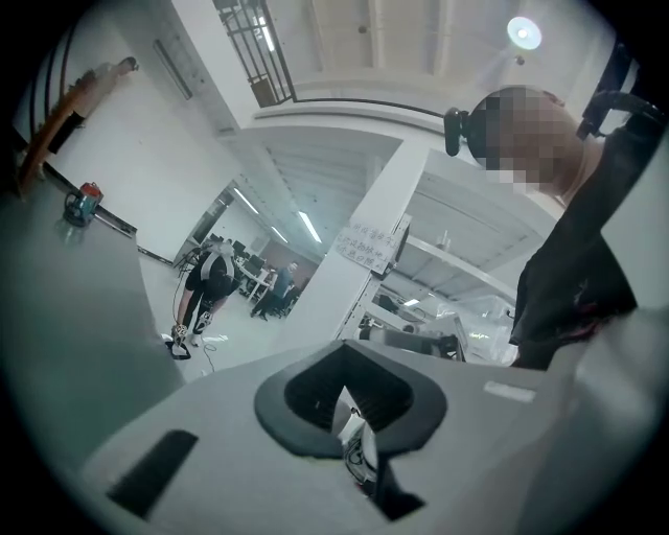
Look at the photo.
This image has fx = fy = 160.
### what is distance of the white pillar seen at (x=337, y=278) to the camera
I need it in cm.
73.2 cm

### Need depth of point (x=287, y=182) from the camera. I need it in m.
2.942 m

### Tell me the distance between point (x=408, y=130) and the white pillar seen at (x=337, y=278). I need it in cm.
146.0 cm

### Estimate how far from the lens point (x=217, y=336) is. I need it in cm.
194.7 cm

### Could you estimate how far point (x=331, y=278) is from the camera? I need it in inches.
28.9 in

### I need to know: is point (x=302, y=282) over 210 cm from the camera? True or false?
True

